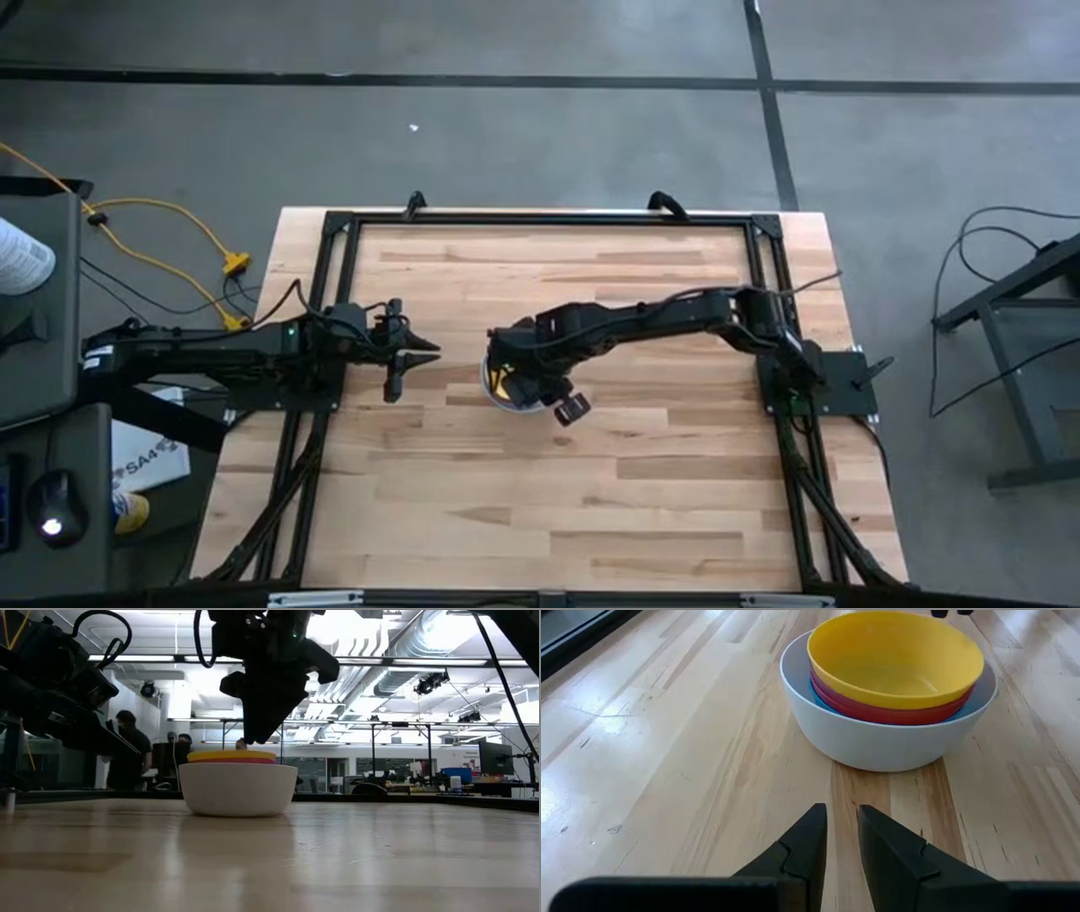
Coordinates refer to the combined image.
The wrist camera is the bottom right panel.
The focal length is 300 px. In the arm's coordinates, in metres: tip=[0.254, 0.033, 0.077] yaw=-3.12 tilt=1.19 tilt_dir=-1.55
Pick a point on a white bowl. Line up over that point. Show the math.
White bowl: at (888, 742)
Going straight down, the gripper lands at: (836, 908)
Gap right in the image ≈ 0.033 m
Gap up in the image ≈ 0.078 m
Image right, in the arm's axes = (cos(yaw), sin(yaw)) = (cos(-3.12), sin(-3.12)) = (-1.000, -0.022)
Image up, in the arm's axes = (-sin(yaw), cos(yaw)) = (0.022, -1.000)
Move = gap right · image right + gap up · image up = 0.033 · (-1.000, -0.022) + 0.078 · (0.022, -1.000) = (-0.031, -0.079) m
New position = tip + move = (0.254, 0.033) + (-0.031, -0.079) = (0.223, -0.046) m
Length of the move = √((-0.031)² + (-0.079)²) = 0.085 m
Lined up before the move (within 0.02 m)? 0.085 ≥ 0.02, so no
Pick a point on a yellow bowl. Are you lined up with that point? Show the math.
Yellow bowl: at (898, 660)
Going straight down, the gripper lands at: (836, 908)
Gap right in the image ≈ 0.059 m
Gap up in the image ≈ 0.187 m
Image right, in the arm's axes = (cos(yaw), sin(yaw)) = (cos(-3.12), sin(-3.12)) = (-1.000, -0.022)
Image up, in the arm's axes = (-sin(yaw), cos(yaw)) = (0.022, -1.000)
Move = gap right · image right + gap up · image up = 0.059 · (-1.000, -0.022) + 0.187 · (0.022, -1.000) = (-0.055, -0.188) m
New position = tip + move = (0.254, 0.033) + (-0.055, -0.188) = (0.199, -0.155) m
Length of the move = √((-0.055)² + (-0.188)²) = 0.196 m
Lined up (within 0.02 m)? 0.196 ≥ 0.02, so no
